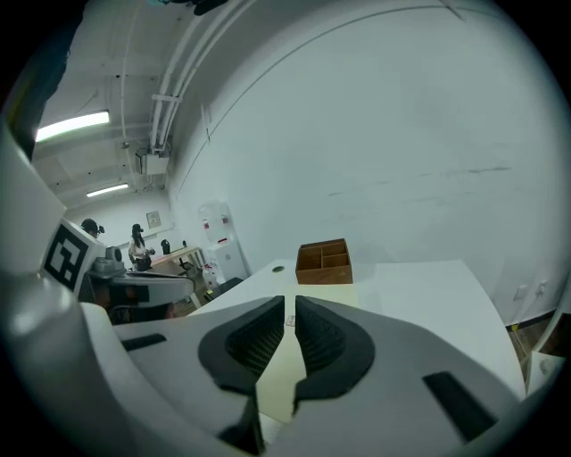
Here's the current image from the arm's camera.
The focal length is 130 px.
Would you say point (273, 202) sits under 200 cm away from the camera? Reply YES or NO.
YES
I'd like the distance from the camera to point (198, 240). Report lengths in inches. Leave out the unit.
99.7
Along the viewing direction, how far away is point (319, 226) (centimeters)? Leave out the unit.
82.8
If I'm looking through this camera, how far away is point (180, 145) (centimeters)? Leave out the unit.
206.7
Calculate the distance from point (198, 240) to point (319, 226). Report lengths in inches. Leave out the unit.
105.5
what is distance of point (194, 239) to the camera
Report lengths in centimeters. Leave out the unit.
278.6
